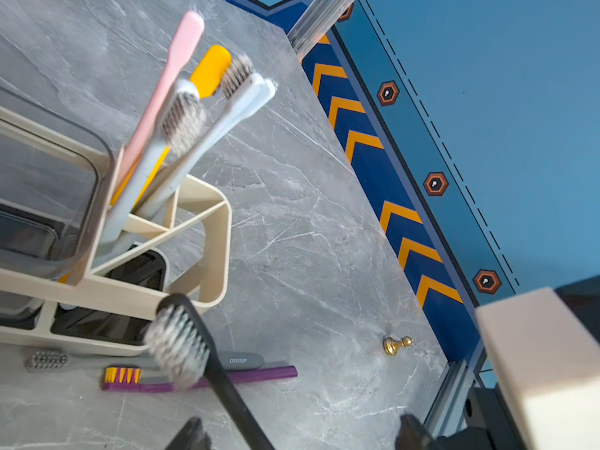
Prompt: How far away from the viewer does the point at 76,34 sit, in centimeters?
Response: 34.7 cm

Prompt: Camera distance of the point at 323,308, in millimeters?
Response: 429 mm

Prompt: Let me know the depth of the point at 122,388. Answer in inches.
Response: 9.0 in

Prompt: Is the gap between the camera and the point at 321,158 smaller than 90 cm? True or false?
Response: True

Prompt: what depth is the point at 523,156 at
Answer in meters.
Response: 0.569 m

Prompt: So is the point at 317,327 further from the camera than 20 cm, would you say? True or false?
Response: True

